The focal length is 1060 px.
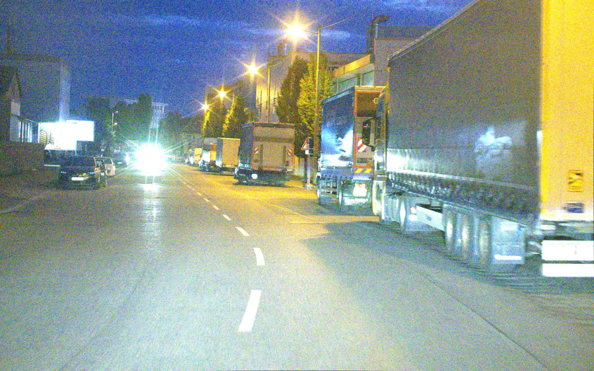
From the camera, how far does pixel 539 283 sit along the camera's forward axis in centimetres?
1391

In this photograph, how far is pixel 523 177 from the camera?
43.4 feet

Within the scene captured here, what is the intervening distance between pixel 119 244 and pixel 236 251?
91.0 inches

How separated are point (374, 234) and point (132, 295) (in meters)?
10.7

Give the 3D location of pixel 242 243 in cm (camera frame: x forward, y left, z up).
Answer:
(1910, 95, -111)

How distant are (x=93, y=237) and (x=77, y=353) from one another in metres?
12.0

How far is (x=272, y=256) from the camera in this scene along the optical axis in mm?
16853

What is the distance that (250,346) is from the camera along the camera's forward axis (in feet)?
29.3

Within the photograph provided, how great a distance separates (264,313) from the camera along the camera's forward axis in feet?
35.2

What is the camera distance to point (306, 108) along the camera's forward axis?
7795 cm

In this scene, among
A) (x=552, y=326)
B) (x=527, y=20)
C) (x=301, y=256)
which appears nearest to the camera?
(x=552, y=326)

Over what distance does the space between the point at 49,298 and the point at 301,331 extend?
3.43m

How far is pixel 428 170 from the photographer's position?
20.8 meters

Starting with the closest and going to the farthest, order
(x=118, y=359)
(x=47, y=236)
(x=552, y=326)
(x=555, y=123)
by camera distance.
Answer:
1. (x=118, y=359)
2. (x=552, y=326)
3. (x=555, y=123)
4. (x=47, y=236)

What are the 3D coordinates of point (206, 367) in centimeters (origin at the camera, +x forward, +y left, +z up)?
(790, 66, -137)

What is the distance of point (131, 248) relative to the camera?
59.2ft

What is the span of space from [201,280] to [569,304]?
462 centimetres

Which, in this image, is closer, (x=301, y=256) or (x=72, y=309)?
(x=72, y=309)

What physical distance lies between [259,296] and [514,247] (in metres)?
4.20

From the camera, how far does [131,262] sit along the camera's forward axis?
1563cm

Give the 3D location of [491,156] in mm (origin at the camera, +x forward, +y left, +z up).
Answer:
(15084, -2793, 355)

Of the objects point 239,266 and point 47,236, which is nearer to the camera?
point 239,266

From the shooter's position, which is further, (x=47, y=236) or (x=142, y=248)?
(x=47, y=236)
